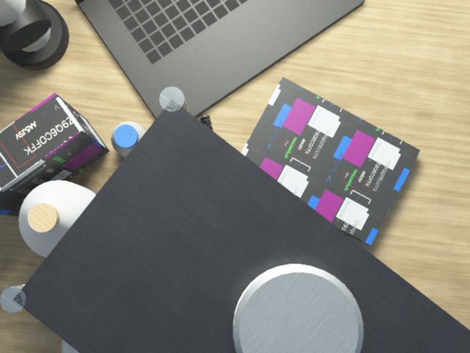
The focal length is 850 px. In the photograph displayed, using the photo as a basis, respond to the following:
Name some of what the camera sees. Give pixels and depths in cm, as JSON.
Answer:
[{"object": "book", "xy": [330, 159], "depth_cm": 115.4}]

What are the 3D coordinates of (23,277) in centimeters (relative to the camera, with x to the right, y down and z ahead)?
(-29.4, 14.0, 117.3)

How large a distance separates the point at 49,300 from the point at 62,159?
1.552ft

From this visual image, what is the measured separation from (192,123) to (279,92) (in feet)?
1.909

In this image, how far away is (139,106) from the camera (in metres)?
1.192

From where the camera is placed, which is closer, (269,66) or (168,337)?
(168,337)

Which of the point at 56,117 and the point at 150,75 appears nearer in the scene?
the point at 56,117

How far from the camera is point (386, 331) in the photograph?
581 millimetres

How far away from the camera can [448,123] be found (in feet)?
3.907

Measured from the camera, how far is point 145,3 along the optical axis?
1.190 meters

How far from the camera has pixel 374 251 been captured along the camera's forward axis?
1177 mm

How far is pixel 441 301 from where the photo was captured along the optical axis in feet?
3.843

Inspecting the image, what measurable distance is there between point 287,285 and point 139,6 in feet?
2.403

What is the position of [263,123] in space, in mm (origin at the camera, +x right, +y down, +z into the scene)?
(39, -73, 1158)

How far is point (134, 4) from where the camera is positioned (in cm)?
119.0

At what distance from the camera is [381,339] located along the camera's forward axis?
0.580 meters

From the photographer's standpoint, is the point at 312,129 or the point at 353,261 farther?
the point at 312,129

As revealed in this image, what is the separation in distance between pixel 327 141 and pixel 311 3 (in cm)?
20.0
